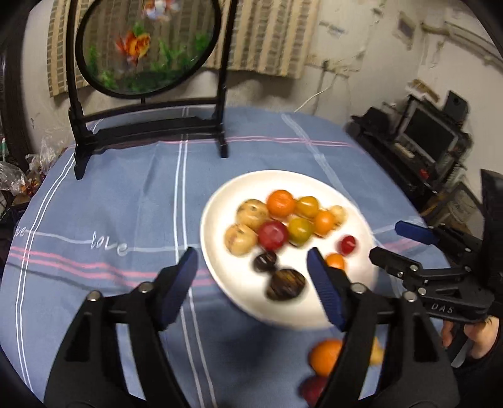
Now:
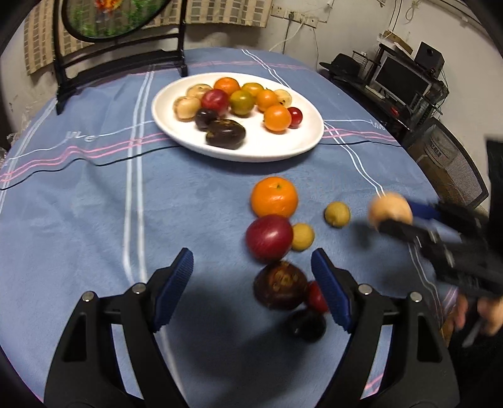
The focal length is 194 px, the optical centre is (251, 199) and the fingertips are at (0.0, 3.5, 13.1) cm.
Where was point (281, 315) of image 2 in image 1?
out of view
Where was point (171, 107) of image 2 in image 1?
[221, 235]
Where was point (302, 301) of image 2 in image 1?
out of view
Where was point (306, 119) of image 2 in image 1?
[361, 247]
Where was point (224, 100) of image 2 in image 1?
[284, 238]
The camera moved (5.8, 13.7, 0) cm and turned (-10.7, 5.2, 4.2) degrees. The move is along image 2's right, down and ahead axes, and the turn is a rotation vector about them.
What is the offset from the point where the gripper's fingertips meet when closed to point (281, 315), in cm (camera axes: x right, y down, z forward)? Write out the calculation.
In image 1: out of view, so can't triangulate
Depth by eye: about 13.4 cm
Right of the camera: about 2.5 cm
Down from the camera: about 9.4 cm
From the fingertips = (right, down, depth) - fingertips = (2.5, 9.4, 13.4) - (0.0, 3.5, 13.1) = (2.5, 5.9, 0.3) cm
Is that point where the fingertips would close? no
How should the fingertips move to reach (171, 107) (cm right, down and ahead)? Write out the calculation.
In image 1: (221, 235)
Lens distortion: too large to triangulate
Depth by eye: about 24.8 cm
Right of the camera: about -12.0 cm
Down from the camera: about -13.7 cm
From the fingertips = (right, down, depth) - fingertips = (-12.0, -13.7, 24.8) - (0.0, 3.5, 13.1) = (-12.0, -17.2, 11.7) cm
Is that point where the fingertips would close? no
